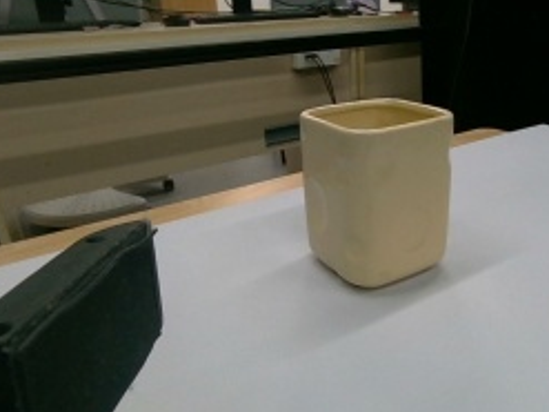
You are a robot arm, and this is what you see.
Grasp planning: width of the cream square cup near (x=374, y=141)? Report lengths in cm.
about 9.6 cm
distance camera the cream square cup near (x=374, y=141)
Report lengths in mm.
about 276 mm
